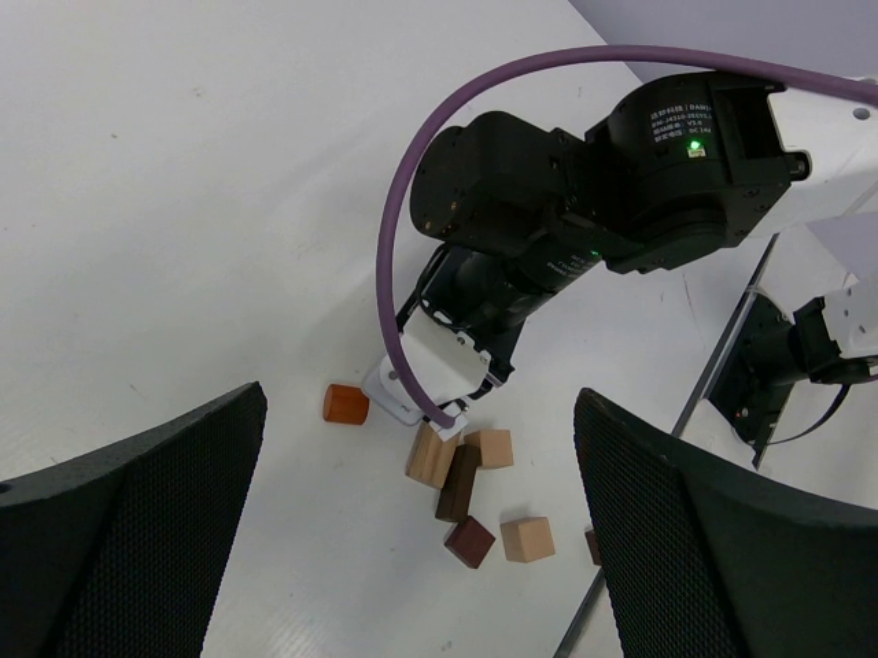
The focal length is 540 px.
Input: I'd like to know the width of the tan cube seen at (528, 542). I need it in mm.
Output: 40 mm
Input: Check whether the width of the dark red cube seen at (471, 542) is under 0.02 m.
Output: no
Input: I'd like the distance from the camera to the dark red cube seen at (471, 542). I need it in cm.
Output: 43 cm
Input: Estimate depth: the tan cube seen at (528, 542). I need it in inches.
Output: 17 in
